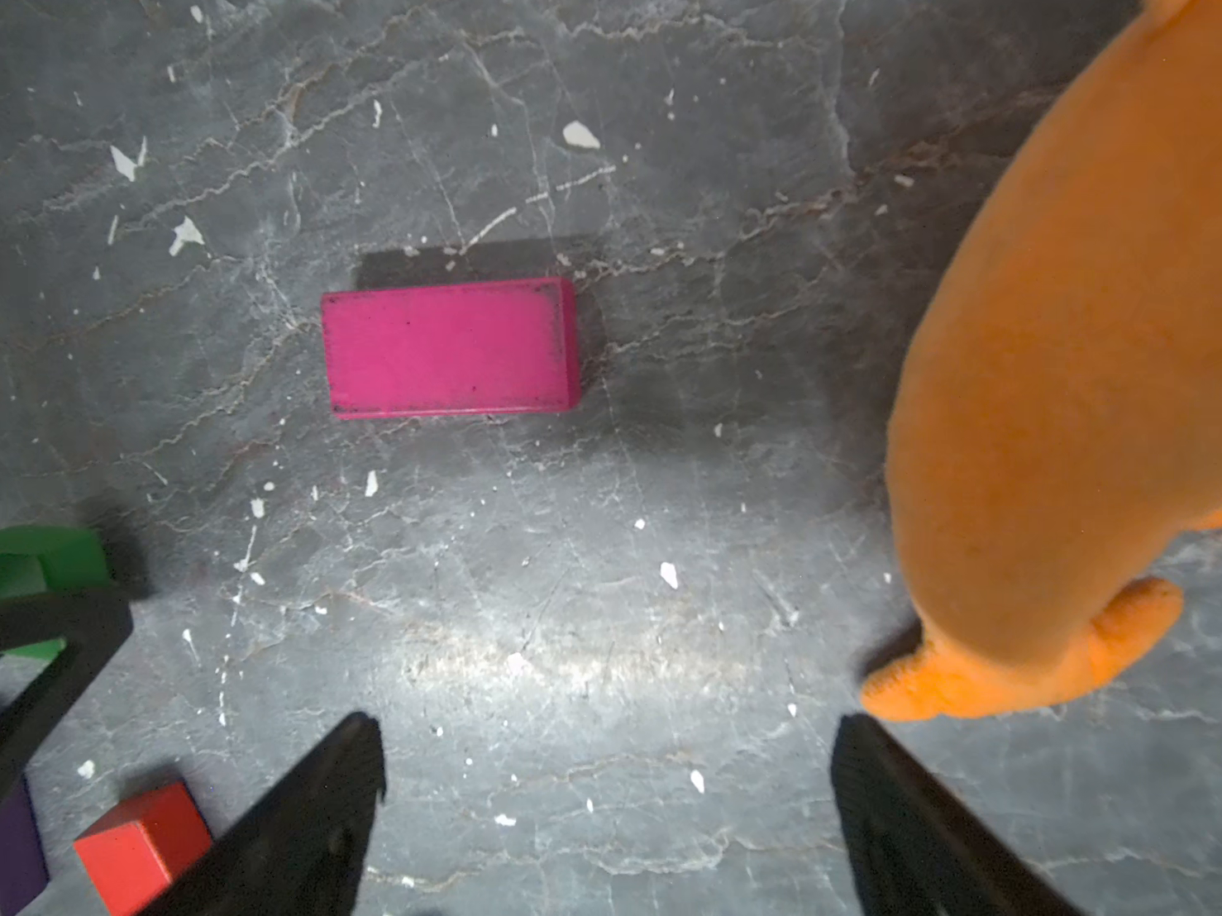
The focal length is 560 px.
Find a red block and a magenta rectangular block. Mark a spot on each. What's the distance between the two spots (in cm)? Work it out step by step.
Red block: pixel (145, 838), depth ≈ 16.7 cm
Magenta rectangular block: pixel (438, 349), depth ≈ 13.1 cm
Offset across the image ≈ 16.6 cm
Depth offset = 16.7 − 13.1 = 3.6 cm
Total distance = √(offset across the image² + depth offset²) = √(16.6² + 3.6²) = 17.0 cm
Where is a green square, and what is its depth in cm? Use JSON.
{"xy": [25, 559], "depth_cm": 14.3}
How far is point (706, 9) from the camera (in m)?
0.13
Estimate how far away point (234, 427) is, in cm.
15.9
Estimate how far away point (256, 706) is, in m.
0.17
